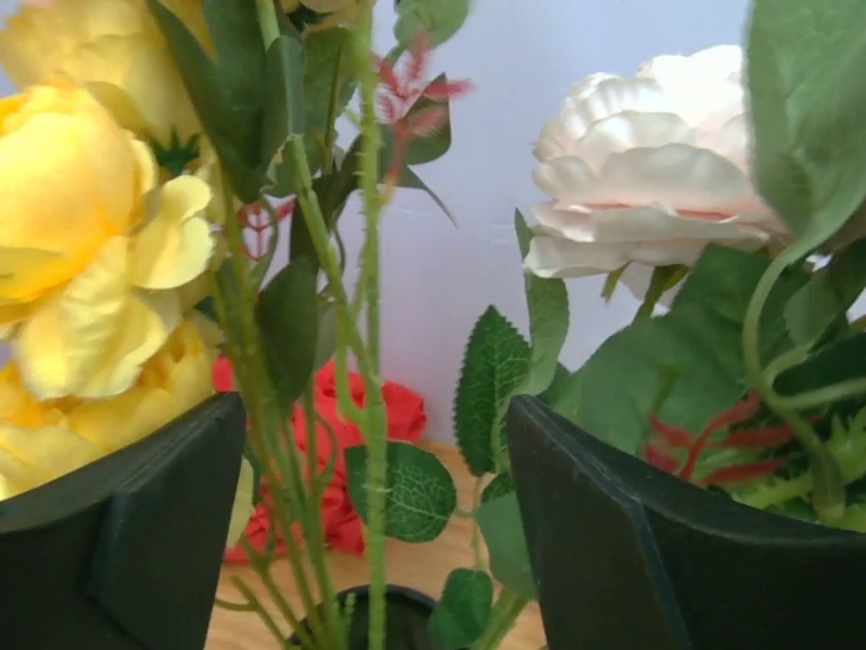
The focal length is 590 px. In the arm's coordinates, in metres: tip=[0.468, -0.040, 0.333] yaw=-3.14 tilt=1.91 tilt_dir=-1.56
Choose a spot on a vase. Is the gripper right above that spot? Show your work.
Vase: at (409, 616)
Going straight down, the gripper lands at: (368, 529)
Error right in the picture ≈ 0.017 m
Error up in the picture ≈ 0.013 m (measured in the arm's xy plane; from this camera angle, the point appears below the landing spot)
Picture right, in the arm's axes = (cos(yaw), sin(yaw)) = (cos(-3.14), sin(-3.14)) = (-1.000, -0.002)
Picture up, in the arm's axes = (-sin(yaw), cos(yaw)) = (0.002, -1.000)
Move = error right * picture right + error up * picture up = 0.017 * (-1.000, -0.002) + 0.013 * (0.002, -1.000) = (-0.017, -0.013) m
Goal = tip + move = (0.468, -0.040) + (-0.017, -0.013) = (0.451, -0.053) m
Length of the move = sqrt((-0.017)^2 + (-0.013)^2) = 0.021 m
Lined up (within 0.02 m)? 0.021 >= 0.02, so no
